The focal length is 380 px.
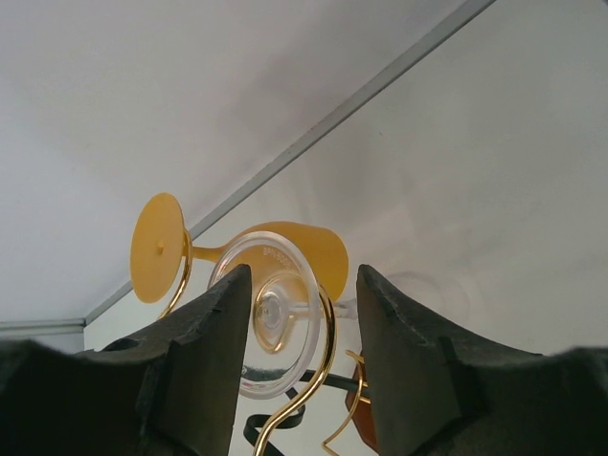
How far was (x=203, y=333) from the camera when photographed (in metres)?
0.082

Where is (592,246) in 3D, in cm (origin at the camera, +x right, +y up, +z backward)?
(24.3, -1.5, -31.0)

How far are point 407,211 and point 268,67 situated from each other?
0.230 meters

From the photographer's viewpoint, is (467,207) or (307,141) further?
(307,141)

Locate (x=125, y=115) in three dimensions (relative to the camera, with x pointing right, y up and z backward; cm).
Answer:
(-20.5, 13.0, -43.0)

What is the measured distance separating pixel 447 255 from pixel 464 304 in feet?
0.169

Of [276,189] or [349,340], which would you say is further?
[276,189]

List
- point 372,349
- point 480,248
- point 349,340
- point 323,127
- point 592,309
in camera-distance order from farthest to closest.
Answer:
point 323,127 → point 349,340 → point 480,248 → point 592,309 → point 372,349

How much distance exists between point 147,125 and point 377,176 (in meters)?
0.286

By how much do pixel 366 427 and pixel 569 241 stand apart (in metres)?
0.273

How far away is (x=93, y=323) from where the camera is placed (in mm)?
900

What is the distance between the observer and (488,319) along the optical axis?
13.83 inches

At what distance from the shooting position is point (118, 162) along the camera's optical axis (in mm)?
494

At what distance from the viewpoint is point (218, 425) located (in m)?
0.092

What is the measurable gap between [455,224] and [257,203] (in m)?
0.306

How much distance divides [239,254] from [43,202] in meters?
0.465

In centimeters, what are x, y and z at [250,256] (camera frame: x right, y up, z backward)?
(-2.7, -1.5, -18.9)

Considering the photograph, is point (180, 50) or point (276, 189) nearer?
point (180, 50)

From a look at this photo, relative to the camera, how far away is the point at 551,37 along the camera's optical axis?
1.156ft

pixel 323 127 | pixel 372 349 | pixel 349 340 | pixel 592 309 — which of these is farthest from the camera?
pixel 323 127

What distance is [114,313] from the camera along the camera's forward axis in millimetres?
839

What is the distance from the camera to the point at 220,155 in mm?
545

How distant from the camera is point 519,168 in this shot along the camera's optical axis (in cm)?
35.4
